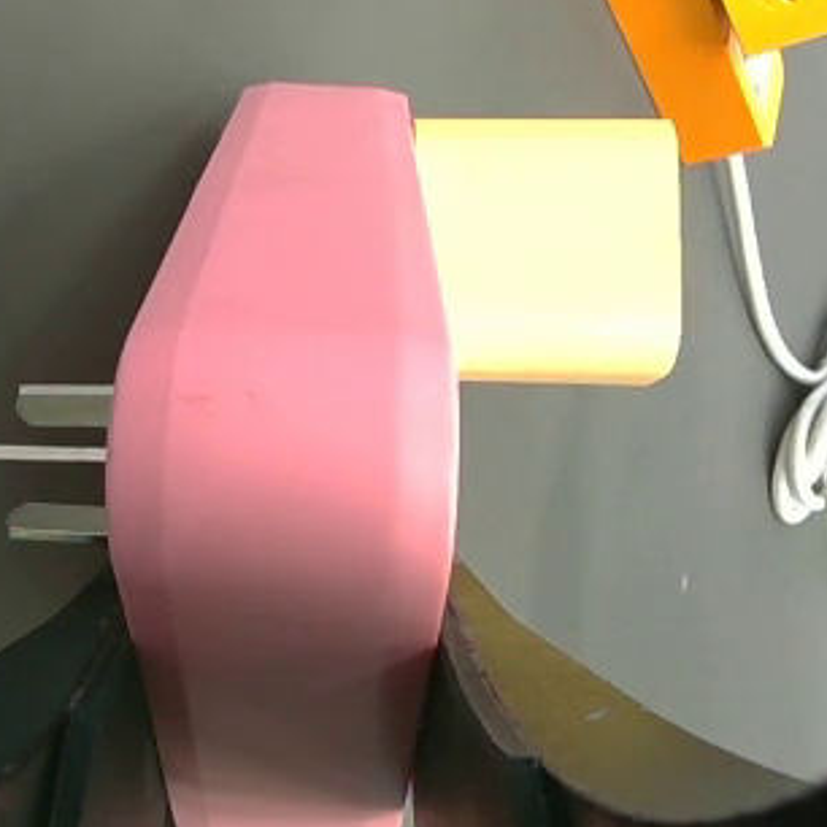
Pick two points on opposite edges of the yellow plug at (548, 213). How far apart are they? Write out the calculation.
Actual size ≈ 4.2 cm
Endpoints: (548, 120), (548, 382)
Size in pixels = 382 − 120 = 262 px
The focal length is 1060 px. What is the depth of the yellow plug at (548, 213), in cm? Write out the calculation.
Depth = focal length × actual size / size in pixels = 1060 × 4.2 / 262 = 17.0 cm
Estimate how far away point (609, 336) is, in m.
0.17
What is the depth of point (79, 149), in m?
0.18
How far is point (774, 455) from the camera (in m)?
0.48
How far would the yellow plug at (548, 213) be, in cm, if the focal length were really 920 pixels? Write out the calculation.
Depth = focal length × actual size / size in pixels = 920 × 4.2 / 262 = 14.7 cm
